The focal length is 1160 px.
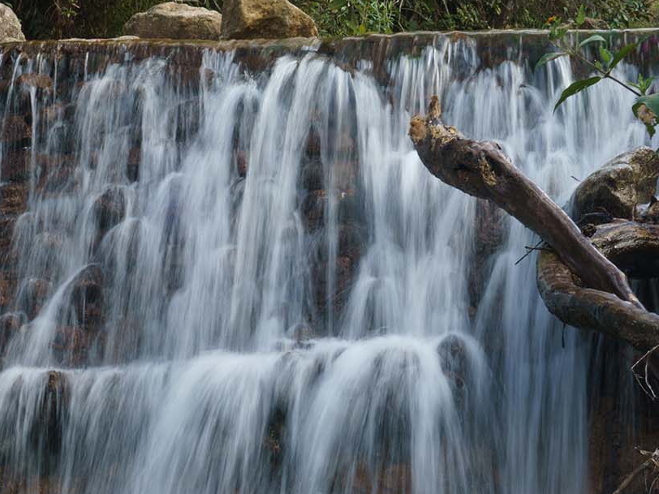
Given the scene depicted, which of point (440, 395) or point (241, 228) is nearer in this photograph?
point (440, 395)

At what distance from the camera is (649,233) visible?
15.9 ft

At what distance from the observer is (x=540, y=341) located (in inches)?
220

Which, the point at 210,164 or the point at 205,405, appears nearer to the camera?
the point at 205,405

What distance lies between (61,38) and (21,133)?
11.4 ft

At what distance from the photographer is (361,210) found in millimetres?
6380

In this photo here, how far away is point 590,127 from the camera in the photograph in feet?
21.4

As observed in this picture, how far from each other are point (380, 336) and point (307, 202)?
948 millimetres

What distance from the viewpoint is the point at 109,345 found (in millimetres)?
6075

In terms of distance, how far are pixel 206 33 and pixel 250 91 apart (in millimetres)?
1633

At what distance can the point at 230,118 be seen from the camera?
6767mm

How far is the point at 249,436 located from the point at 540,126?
2.53 meters

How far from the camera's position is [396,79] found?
6801mm

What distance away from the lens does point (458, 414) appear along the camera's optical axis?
537 cm

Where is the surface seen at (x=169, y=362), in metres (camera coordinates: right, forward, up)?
(-0.82, 5.88, -0.59)

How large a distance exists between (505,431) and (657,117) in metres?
2.85

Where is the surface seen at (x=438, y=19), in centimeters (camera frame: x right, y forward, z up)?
(112, 1210, 235)

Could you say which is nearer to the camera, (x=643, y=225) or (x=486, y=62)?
(x=643, y=225)

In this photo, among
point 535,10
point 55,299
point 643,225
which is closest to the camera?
point 643,225

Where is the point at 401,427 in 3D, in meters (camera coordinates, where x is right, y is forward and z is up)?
(0.32, 5.27, -0.82)

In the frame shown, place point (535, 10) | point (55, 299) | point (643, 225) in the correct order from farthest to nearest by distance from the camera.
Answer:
point (535, 10), point (55, 299), point (643, 225)

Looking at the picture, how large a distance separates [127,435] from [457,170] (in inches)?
84.1

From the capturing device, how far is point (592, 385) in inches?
215
